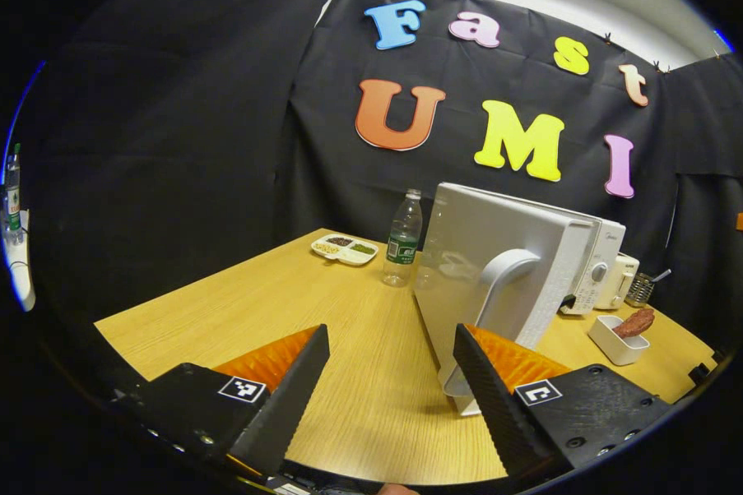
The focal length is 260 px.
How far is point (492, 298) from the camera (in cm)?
16.4
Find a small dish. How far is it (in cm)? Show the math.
Location: (336, 247)
Edges: (313, 241), (374, 257)
Apparent size = sqrt((374 - 313)**2 + (257 - 241)**2) = 63 px
Physical size ~ 15.8 cm
Depth = focal length * physical size / apparent size = 260 * 15.8 / 63 = 65.2 cm
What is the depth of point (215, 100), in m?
0.54
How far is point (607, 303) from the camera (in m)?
0.46
